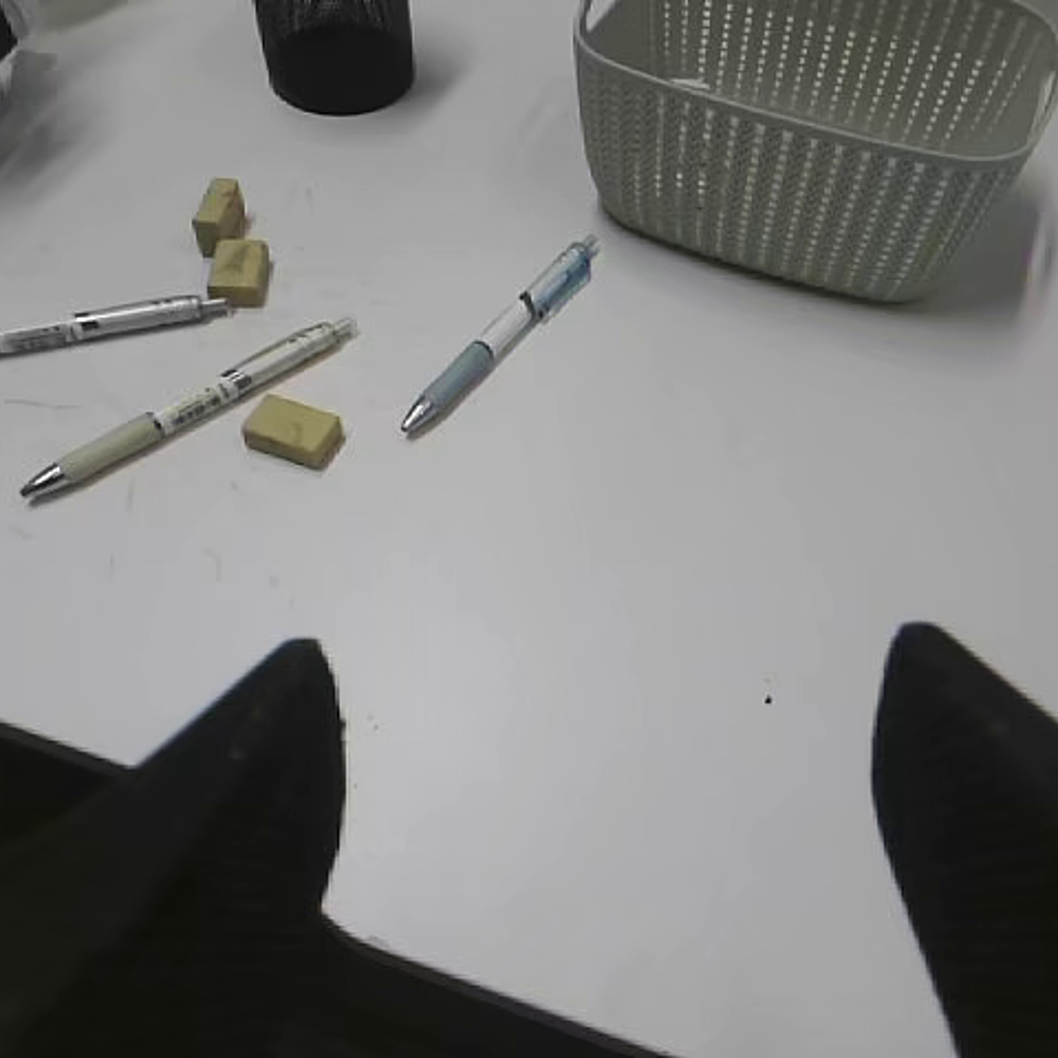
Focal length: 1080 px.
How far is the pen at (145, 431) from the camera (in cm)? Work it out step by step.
Physical span ≈ 14.5 cm
Opposite edges: (24, 496), (353, 322)
Span in the image = √((353 - 24)² + (496 - 322)²) = 372 px
Distance from the camera = focal length × physical span / span in the image = 1080 × 14.5 / 372 = 42.1 cm
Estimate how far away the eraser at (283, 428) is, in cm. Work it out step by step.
Physical span ≈ 3.6 cm
Opposite edges: (249, 417), (339, 447)
Span in the image = √((339 - 249)² + (447 - 417)²) = 95 px
Distance from the camera = focal length × physical span / span in the image = 1080 × 3.6 / 95 = 40.9 cm
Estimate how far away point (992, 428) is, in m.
0.466
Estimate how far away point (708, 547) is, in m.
0.417
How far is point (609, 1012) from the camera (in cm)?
31.3
